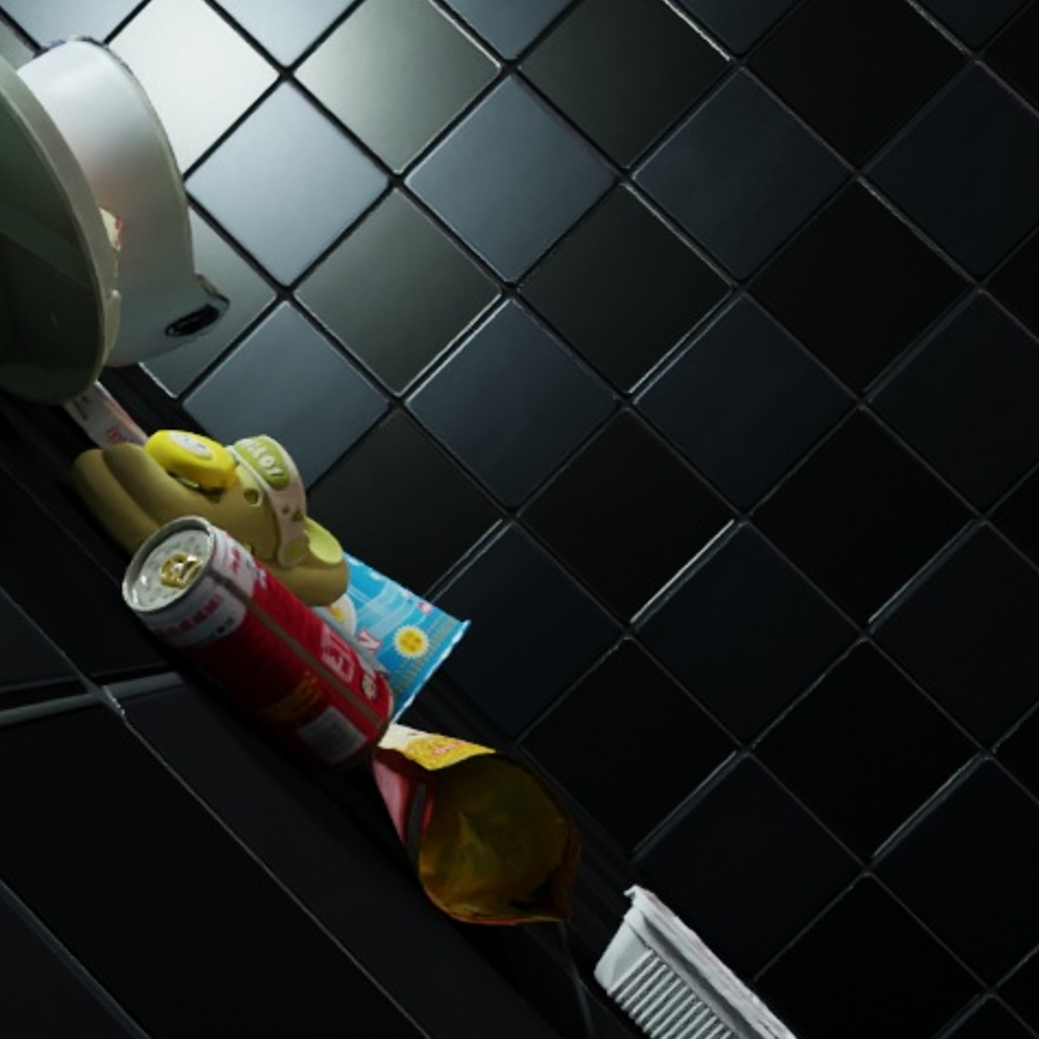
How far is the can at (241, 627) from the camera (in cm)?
87.7
